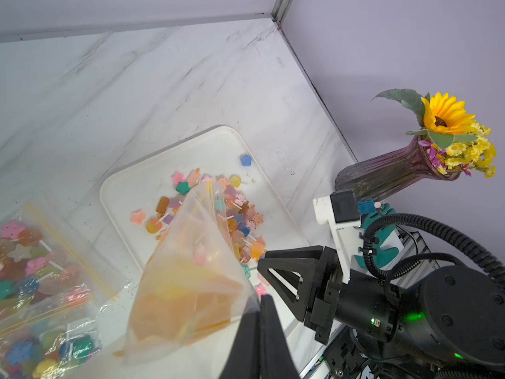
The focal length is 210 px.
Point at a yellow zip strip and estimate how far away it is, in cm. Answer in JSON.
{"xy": [34, 217], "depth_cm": 29.8}
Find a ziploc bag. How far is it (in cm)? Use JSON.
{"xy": [30, 258], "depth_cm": 27.7}
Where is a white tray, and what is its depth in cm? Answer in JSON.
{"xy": [133, 188], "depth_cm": 35.3}
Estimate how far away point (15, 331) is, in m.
0.254
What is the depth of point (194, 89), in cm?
45.7
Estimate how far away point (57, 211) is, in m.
0.312
